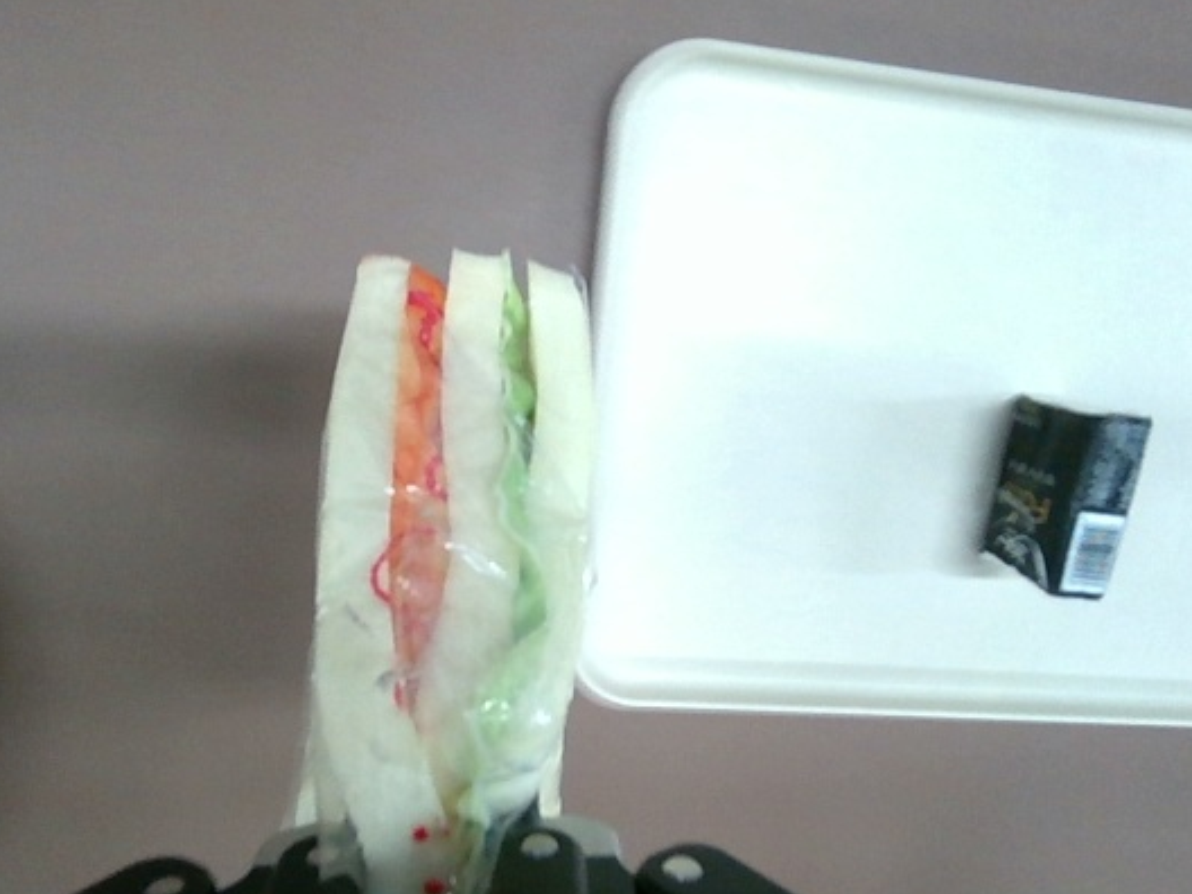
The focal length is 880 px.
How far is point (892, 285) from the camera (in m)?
0.355
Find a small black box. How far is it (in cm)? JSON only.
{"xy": [1062, 495], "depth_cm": 33.0}
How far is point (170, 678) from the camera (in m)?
0.365
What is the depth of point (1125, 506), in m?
0.328
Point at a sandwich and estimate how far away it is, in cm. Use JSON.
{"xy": [448, 597], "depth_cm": 12.4}
